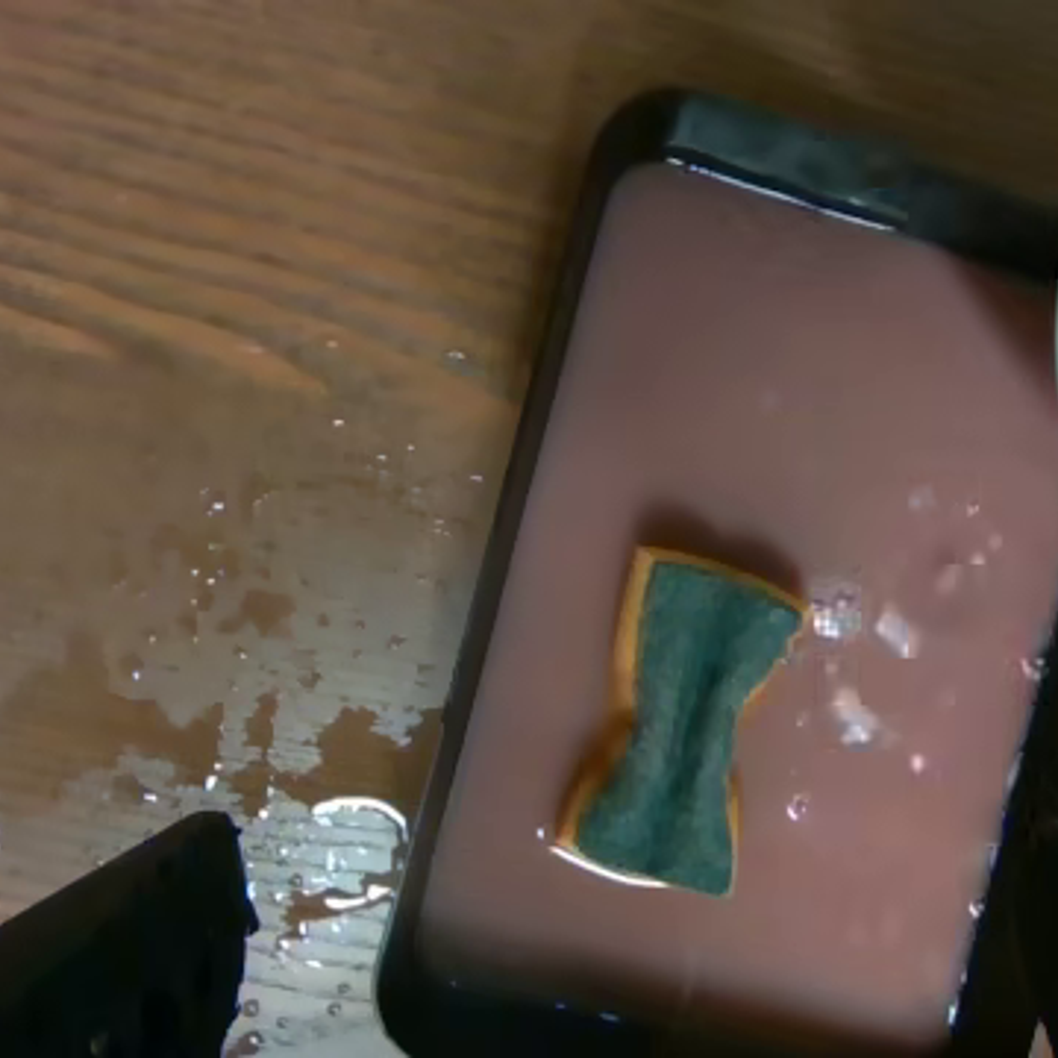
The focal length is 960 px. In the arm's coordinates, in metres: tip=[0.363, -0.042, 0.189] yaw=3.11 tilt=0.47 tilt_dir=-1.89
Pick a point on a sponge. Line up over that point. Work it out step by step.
Sponge: at (706, 621)
Spot straight below the gripper: (538, 639)
Error right in the picture ≈ 0.046 m
Error up in the picture ≈ 0.007 m
Picture right, in the arm's axes = (cos(yaw), sin(yaw)) = (cos(3.11), sin(3.11)) = (-1.000, 0.032)
Picture up, in the arm's axes = (-sin(yaw), cos(yaw)) = (-0.032, -1.000)
Move = error right × picture right + error up × picture up = 0.046 × (-1.000, 0.032) + 0.007 × (-0.032, -1.000) = (-0.046, -0.006) m
Target = tip + move = (0.363, -0.042) + (-0.046, -0.006) = (0.317, -0.048) m
Distance to move = √((-0.046)² + (-0.006)²) = 0.046 m
Already lined up (within 0.02 m)? 0.046 ≥ 0.02, so no
